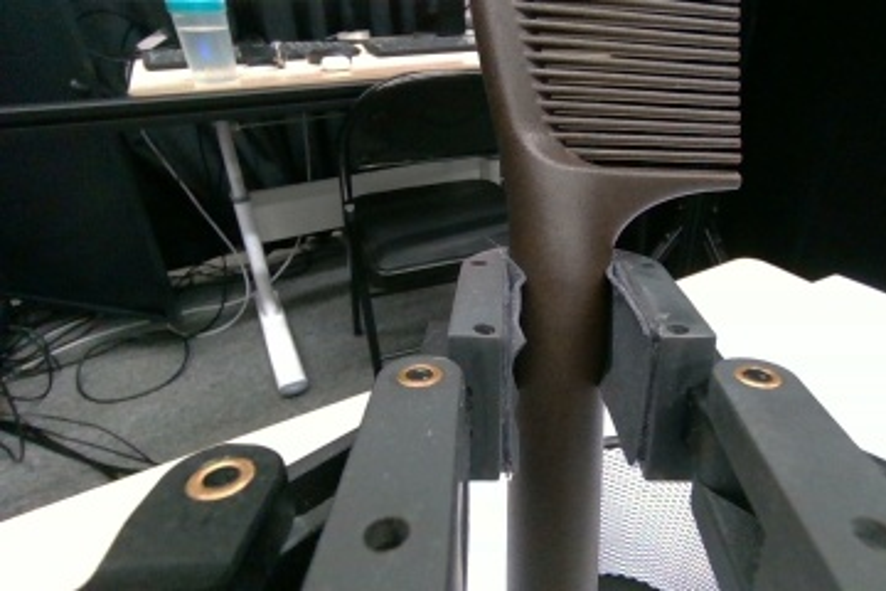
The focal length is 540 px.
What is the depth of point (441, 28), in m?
1.503
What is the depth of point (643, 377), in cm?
8.2
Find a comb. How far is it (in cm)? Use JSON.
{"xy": [611, 72], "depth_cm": 9.7}
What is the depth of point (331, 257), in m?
1.978
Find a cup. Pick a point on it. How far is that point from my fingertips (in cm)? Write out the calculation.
Where the fingertips would meet: at (569, 305), depth ≈ 11.2 cm
Cup: at (207, 52), depth ≈ 93.2 cm
Forward = object depth − fingertip depth = 93.2 − 11.2 = 82.0 cm
Right of the fingertips ≈ -56.3 cm
Down from the fingertips ≈ -42.9 cm
Total distance = √(forward² + right² + down²) = √(82.0² + (-56.3)² + (-42.9)²) = 108.3 cm
